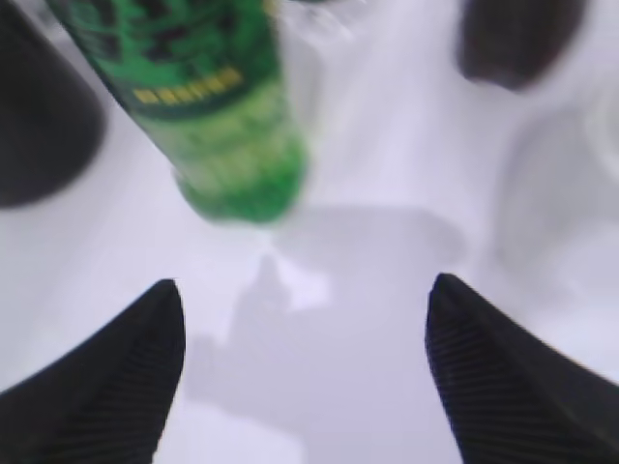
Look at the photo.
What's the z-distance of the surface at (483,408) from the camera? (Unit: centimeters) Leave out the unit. 8.8
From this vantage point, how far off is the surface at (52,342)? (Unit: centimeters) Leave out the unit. 19.3
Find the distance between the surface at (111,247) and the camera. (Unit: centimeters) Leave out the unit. 21.7
